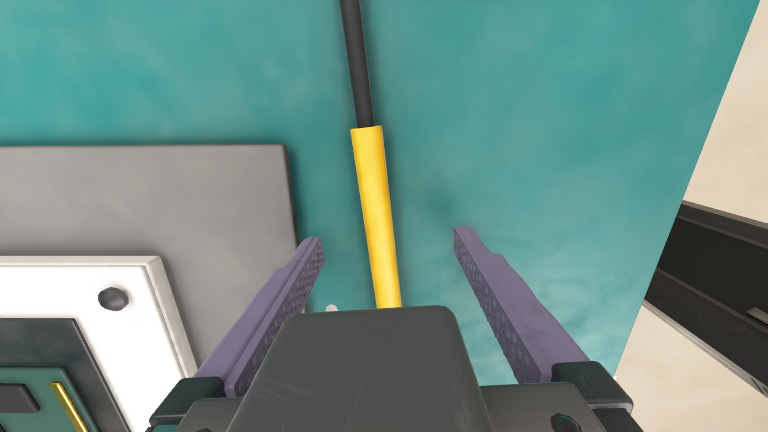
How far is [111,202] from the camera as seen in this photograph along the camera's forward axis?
0.549 ft

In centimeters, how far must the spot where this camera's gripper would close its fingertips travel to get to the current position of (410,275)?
4.1

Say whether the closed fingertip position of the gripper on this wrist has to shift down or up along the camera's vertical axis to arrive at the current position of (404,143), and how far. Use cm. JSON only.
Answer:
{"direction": "up", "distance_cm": 6.1}

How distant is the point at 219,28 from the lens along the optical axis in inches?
5.65

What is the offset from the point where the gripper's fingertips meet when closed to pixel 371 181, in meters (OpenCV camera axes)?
(-0.009, -0.037, -0.015)

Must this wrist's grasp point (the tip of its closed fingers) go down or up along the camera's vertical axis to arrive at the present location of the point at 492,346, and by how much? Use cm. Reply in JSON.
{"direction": "down", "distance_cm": 8.8}

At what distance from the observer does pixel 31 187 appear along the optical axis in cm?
16.5

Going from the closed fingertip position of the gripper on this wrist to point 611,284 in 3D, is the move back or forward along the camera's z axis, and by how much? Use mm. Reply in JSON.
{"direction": "forward", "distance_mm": 27}

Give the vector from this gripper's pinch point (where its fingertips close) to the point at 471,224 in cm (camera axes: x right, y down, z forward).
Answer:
(5.6, -1.2, 1.2)

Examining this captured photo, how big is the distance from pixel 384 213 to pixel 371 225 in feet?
0.036

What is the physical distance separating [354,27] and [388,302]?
0.159 m

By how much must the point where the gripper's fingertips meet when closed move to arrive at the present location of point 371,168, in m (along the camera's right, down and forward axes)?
(-0.009, -0.044, -0.017)

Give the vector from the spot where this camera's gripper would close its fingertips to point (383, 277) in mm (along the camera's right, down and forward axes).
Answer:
(-3, 23, 7)

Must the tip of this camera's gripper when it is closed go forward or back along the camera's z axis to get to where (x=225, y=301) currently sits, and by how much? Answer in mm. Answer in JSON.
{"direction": "forward", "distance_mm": 24}

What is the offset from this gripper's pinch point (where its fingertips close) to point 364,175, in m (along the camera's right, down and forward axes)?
(-0.013, -0.040, -0.015)

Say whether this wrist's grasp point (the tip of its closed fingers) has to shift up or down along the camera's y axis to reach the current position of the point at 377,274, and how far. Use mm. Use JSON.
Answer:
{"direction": "down", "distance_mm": 21}

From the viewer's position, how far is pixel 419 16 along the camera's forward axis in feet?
0.461

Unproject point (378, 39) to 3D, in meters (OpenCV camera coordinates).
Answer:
(-0.003, -0.095, 0.144)

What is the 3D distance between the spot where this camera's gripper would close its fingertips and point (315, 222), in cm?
5.2
